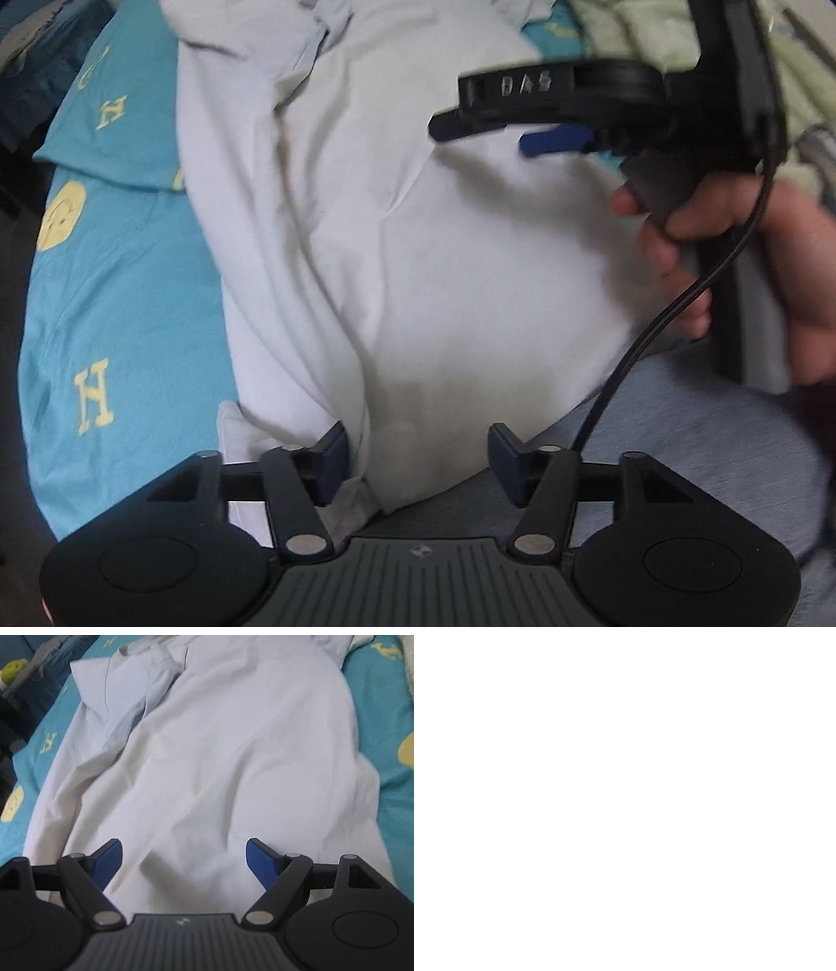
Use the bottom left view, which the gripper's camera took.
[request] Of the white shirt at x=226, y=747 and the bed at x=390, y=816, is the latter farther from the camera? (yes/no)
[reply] No
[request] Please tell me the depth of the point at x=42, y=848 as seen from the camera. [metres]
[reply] Approximately 0.226 metres.
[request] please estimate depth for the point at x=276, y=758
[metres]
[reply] It's roughly 0.213 metres from the lens.
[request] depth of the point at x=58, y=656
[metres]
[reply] About 0.758 metres.
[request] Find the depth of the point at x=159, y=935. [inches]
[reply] That's 2.1 inches.
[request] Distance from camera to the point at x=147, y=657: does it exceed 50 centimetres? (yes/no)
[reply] No
